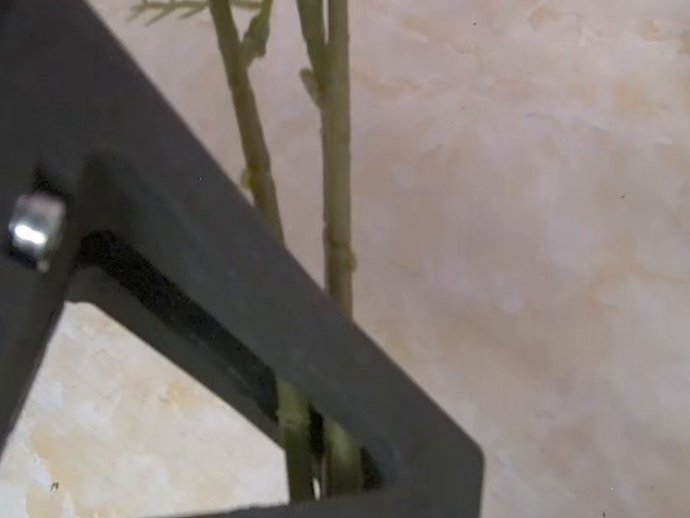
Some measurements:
(1) Depth to point [446, 469], please. Answer in cm.
Solution: 8.6 cm
(2) At what distance from the camera does point [38, 157] appear (cm)?
Solution: 6.4 cm
(3) How far apart, point to point, are point [520, 401] and point [626, 317] (cm)?
Solution: 6.6 cm
(4) Please determine whether point [633, 107] is closer to the camera than point [293, 388].
Solution: no
(5) How far away does point [520, 401] sit from the point where this was shot (cm)?
Solution: 28.4 cm
